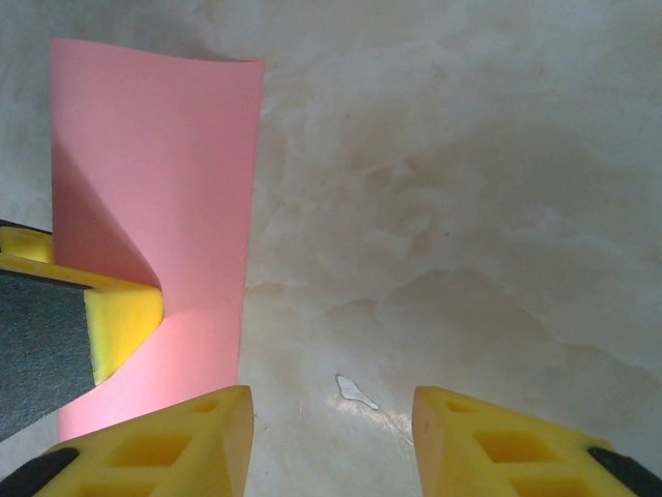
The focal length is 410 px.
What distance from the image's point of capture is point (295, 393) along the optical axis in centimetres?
14.6

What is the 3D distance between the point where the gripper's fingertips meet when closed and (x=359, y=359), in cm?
3.8

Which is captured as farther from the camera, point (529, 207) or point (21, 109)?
point (21, 109)

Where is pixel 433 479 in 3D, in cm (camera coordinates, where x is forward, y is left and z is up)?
(7.8, -2.0, -4.4)

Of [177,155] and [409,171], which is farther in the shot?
[177,155]

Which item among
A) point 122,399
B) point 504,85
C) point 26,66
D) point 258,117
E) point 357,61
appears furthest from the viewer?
point 26,66

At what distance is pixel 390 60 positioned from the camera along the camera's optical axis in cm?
12.0

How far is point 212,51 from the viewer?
0.166 metres

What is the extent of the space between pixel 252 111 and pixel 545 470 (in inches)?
5.55

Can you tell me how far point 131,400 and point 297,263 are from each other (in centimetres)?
10.7

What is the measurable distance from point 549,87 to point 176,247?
5.67 inches

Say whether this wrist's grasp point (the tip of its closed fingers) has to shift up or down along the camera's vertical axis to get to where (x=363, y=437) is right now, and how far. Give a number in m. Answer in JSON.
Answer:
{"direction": "down", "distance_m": 0.024}

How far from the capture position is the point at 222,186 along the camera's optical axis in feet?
0.534

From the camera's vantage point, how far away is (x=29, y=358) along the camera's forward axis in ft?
0.413

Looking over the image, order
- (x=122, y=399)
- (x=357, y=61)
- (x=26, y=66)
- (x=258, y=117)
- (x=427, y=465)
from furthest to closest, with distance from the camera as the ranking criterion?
(x=26, y=66) > (x=122, y=399) > (x=258, y=117) > (x=357, y=61) > (x=427, y=465)

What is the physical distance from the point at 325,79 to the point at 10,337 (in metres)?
0.126

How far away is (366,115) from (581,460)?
0.102 metres

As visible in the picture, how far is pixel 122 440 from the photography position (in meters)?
0.067

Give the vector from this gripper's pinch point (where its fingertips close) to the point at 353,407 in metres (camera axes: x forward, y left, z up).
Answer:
(0.039, -0.007, -0.015)

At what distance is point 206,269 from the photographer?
0.550ft

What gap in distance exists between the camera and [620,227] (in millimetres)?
90

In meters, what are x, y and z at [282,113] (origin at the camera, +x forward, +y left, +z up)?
(0.145, 0.017, 0.050)

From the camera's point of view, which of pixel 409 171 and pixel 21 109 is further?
pixel 21 109

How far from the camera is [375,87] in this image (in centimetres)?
12.3

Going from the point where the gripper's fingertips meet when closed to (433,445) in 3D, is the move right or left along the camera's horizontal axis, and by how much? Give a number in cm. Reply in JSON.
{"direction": "right", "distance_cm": 1.9}

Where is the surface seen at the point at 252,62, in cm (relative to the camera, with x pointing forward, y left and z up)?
(15.2, 2.9, 7.2)

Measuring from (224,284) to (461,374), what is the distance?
0.318 feet
